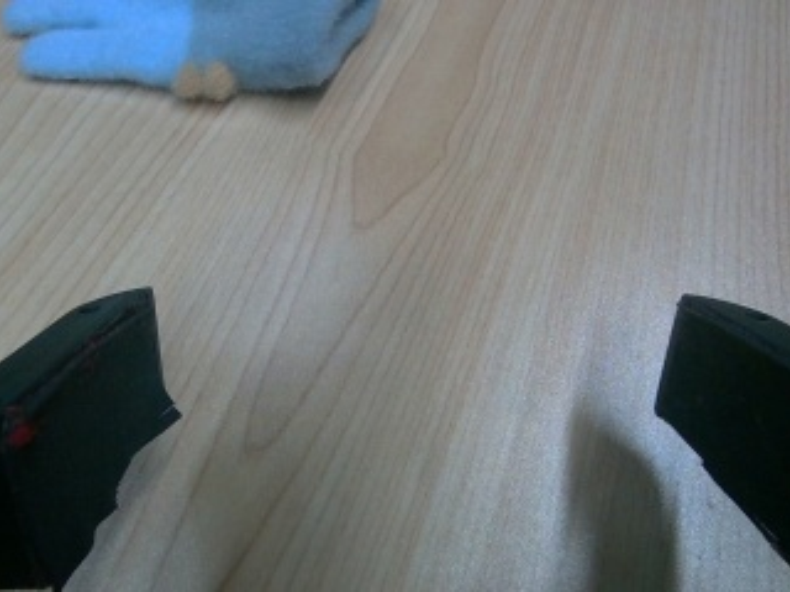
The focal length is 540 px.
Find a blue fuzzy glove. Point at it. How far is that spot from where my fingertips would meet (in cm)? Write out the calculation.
Where the fingertips would meet: at (406, 332), depth ≈ 11.4 cm
Blue fuzzy glove: at (201, 48), depth ≈ 15.7 cm
Ahead = object depth − fingertip depth = 15.7 − 11.4 = 4.3 cm
Right of the fingertips ≈ -5.6 cm
Down from the fingertips ≈ -8.1 cm
Straight-line distance = √(ahead² + right² + down²) = √(4.3² + (-5.6)² + (-8.1)²) = 10.7 cm
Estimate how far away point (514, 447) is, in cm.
10.4
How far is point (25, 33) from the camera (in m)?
0.183
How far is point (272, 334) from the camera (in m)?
0.119
